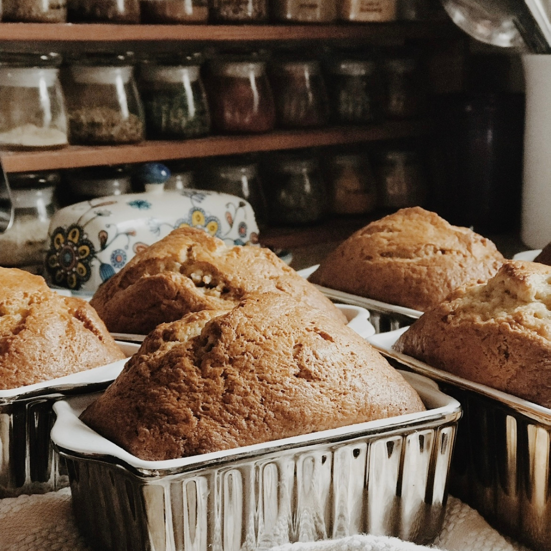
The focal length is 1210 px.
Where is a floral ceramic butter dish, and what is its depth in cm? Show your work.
Location: (136, 229)
Edges: (47, 252), (247, 202)
Size in the image = √((247 - 47)² + (252 - 202)²) = 206 px
Actual size ≈ 14.2 cm
Distance = focal length × actual size / size in the image = 1210 × 14.2 / 206 = 83.4 cm
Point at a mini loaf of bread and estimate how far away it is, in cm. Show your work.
Location: (246, 380)
Edges: (83, 414), (389, 364)
Size in the image = √((389 - 83)² + (414 - 364)²) = 310 px
Actual size ≈ 13.4 cm
Distance = focal length × actual size / size in the image = 1210 × 13.4 / 310 = 52.3 cm
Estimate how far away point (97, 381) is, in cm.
54.9
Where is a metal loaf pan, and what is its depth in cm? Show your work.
Location: (374, 307)
Edges: (297, 272), (410, 324)
Size in the image = √((410 - 297)² + (324 - 272)²) = 124 px
Actual size ≈ 6.8 cm
Distance = focal length × actual size / size in the image = 1210 × 6.8 / 124 = 66.4 cm
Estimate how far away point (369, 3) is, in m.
1.015
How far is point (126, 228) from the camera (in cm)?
83.3
